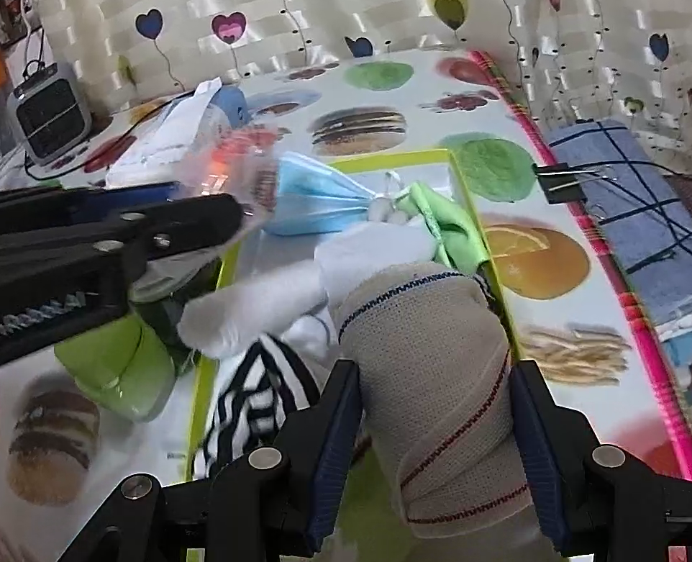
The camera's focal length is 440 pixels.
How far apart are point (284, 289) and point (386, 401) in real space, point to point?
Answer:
11.2 cm
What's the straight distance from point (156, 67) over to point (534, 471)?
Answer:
69.6 cm
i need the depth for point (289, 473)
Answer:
7.8 cm
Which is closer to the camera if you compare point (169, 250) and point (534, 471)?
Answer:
point (534, 471)
